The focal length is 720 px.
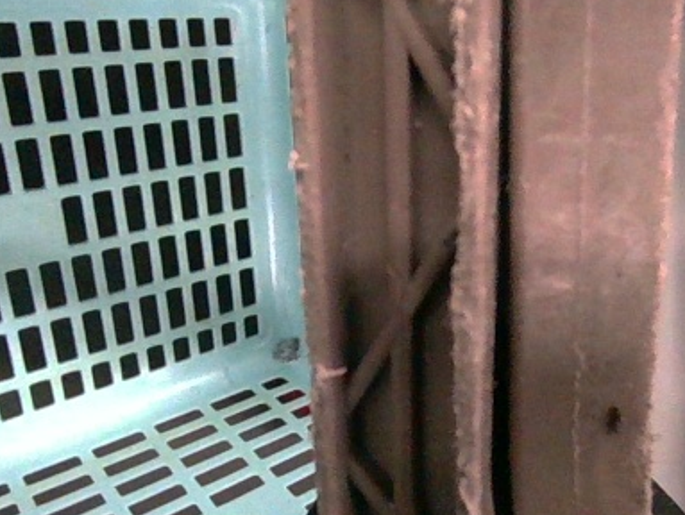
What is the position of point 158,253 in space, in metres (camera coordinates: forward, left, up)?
(0.350, 0.087, 0.002)

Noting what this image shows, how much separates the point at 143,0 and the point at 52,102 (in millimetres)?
59

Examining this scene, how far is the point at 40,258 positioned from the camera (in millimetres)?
320

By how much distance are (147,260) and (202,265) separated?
2.9cm

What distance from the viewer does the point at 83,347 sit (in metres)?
0.339

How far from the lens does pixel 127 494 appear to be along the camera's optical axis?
1.016 feet

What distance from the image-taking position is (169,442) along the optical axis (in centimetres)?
33.9

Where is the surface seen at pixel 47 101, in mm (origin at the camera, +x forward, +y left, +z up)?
(305, 121, 65)

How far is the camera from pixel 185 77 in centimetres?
33.6

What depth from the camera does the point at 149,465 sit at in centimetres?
32.5

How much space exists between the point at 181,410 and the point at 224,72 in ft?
0.543

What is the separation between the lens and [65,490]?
31.4 cm

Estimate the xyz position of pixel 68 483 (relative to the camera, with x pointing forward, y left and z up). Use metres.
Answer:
(0.318, 0.118, -0.098)

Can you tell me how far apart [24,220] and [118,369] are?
83 mm

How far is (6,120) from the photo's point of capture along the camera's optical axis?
11.75 inches

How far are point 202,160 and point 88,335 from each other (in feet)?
0.320

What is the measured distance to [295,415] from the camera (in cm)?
35.3
